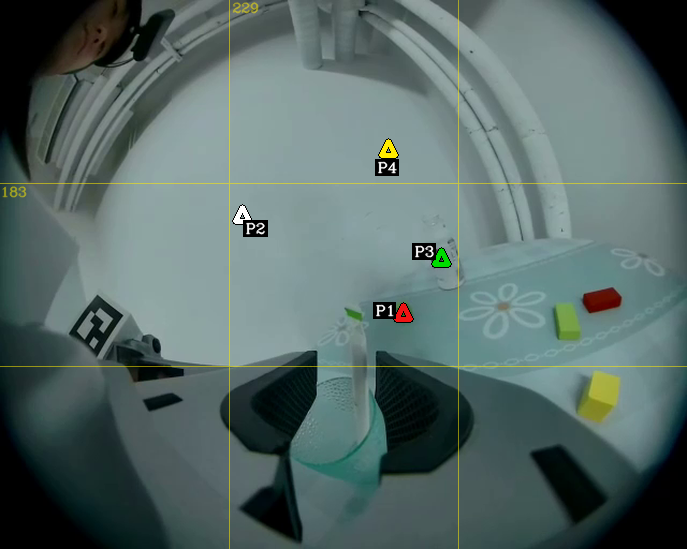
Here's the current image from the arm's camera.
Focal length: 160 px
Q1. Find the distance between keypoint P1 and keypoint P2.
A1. 78.5 cm

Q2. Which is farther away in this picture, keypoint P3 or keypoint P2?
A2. keypoint P2

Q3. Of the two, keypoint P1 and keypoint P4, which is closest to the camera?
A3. keypoint P1

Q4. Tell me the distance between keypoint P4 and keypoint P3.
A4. 63.2 cm

